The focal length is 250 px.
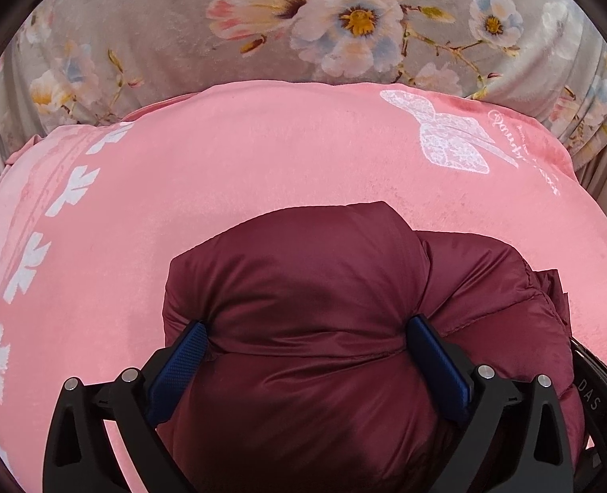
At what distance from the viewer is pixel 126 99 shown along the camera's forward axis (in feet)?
1.192

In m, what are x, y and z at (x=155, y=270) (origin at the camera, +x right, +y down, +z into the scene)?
(-0.116, 0.018, 0.167)

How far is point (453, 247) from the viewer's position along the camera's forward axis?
10.9 centimetres

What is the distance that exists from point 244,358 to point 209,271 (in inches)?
1.59

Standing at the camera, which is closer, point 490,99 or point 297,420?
point 297,420

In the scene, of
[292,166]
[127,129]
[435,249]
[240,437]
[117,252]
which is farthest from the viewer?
[127,129]

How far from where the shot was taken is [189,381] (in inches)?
3.36

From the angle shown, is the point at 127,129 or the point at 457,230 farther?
the point at 127,129

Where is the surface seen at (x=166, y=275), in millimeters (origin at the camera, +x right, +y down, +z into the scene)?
(-103, 21, 164)

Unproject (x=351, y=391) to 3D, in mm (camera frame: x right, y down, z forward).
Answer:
(19, 56, 83)

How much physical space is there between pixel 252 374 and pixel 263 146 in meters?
0.248

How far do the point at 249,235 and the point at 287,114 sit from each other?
27.2 centimetres

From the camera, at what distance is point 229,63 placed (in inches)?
13.87

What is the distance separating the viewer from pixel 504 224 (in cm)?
19.1

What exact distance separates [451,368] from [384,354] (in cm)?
3.3

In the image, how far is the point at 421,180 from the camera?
0.229 metres

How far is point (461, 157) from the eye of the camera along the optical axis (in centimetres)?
26.4

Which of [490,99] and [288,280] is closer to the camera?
[288,280]

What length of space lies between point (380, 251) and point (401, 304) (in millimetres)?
26

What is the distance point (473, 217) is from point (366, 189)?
0.364ft

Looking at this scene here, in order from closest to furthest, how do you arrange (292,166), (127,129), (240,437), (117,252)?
(240,437)
(117,252)
(292,166)
(127,129)

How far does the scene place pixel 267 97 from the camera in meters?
0.338

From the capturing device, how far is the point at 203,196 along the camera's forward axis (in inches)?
8.87
